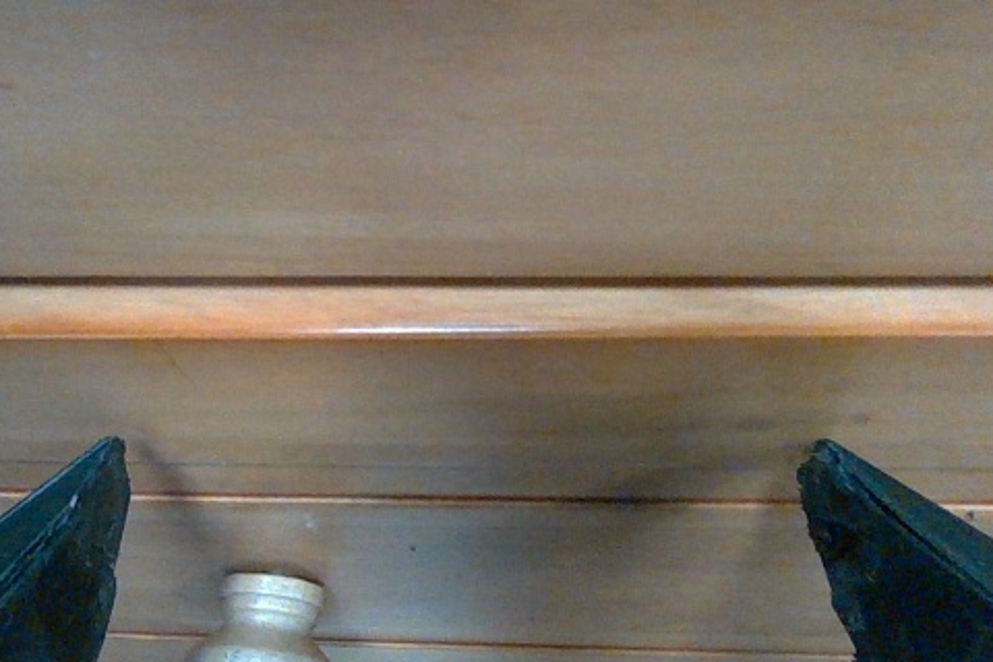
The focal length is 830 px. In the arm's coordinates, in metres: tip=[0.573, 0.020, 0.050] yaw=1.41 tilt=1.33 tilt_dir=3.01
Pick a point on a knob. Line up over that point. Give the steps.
Knob: at (263, 644)
Spot straight below the gripper: (450, 455)
Gap right in the picture: about -0.030 m
Gap up in the picture: about -0.007 m
Picture right, in the arm's axes = (cos(yaw), sin(yaw)) = (cos(1.41), sin(1.41)) = (0.160, 0.987)
Picture up, in the arm's axes = (-sin(yaw), cos(yaw)) = (-0.987, 0.160)
Move = gap right * picture right + gap up * picture up = -0.030 * (0.160, 0.987) + (-0.007) * (-0.987, 0.160) = (0.002, -0.031) m
New position = tip + move = (0.573, 0.020) + (0.002, -0.031) = (0.575, -0.011) m
Length of the move = sqrt(0.002^2 + (-0.031)^2) = 0.031 m
Lined up before the move (within 0.02 m)? 0.031 >= 0.02, so no
